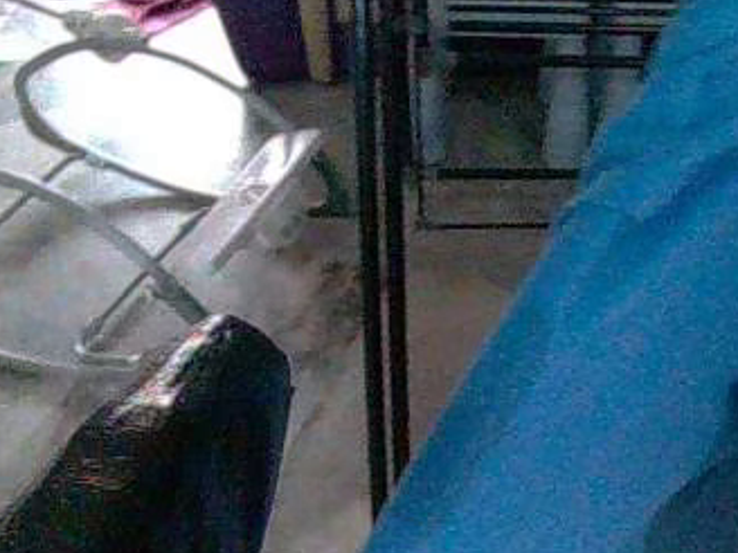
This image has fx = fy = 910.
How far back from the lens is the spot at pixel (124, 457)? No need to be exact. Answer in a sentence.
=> In camera coordinates, the spot at pixel (124, 457) has a depth of 7 centimetres.
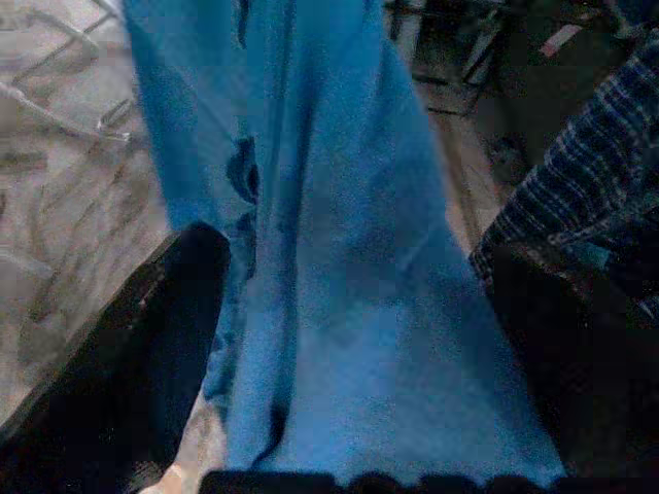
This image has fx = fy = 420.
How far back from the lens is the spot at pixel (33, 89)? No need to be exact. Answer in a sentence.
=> In camera coordinates, the spot at pixel (33, 89) has a depth of 108 centimetres.
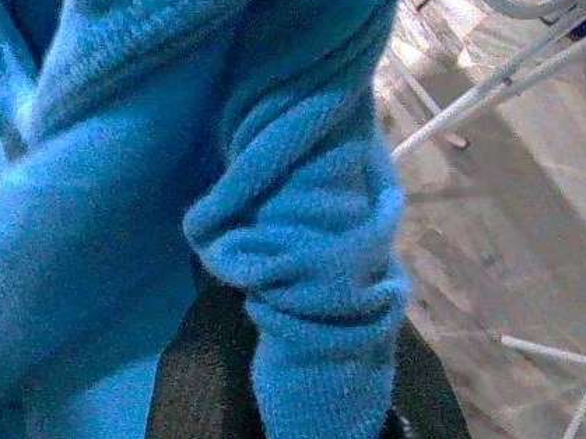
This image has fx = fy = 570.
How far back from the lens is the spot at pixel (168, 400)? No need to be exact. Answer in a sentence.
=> In camera coordinates, the spot at pixel (168, 400) has a depth of 6 centimetres.
